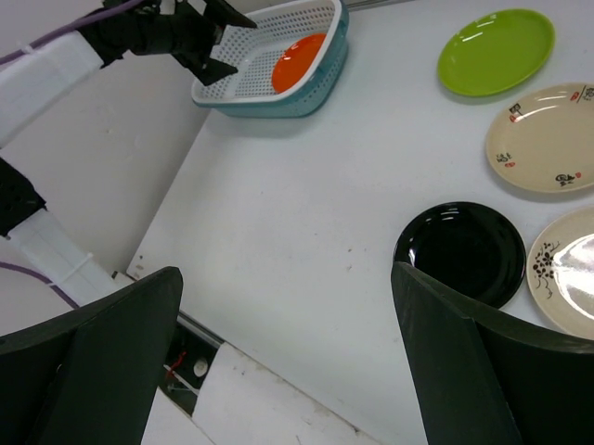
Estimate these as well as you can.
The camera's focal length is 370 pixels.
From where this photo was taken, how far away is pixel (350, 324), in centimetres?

49.1 centimetres

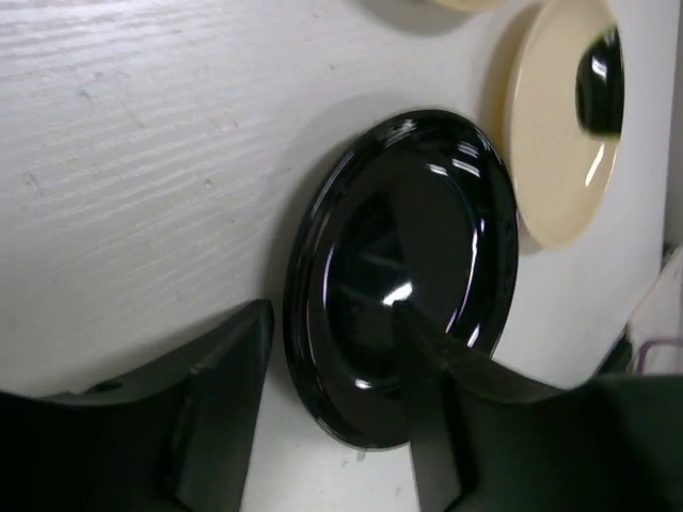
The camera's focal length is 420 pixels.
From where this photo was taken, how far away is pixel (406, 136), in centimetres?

16.0 centimetres

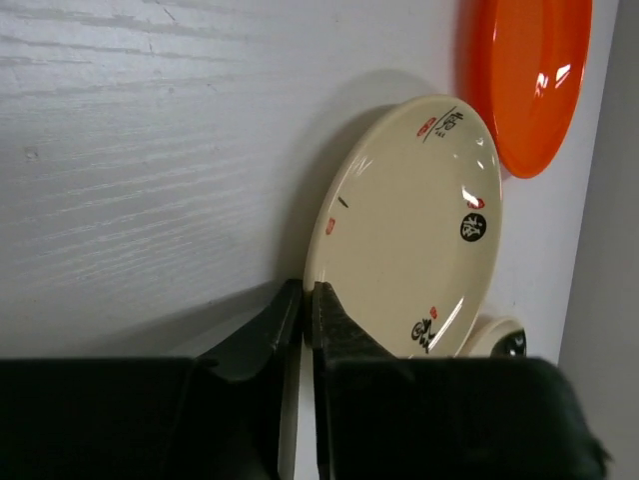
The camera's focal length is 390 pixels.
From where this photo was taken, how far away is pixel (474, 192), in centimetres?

21.0 centimetres

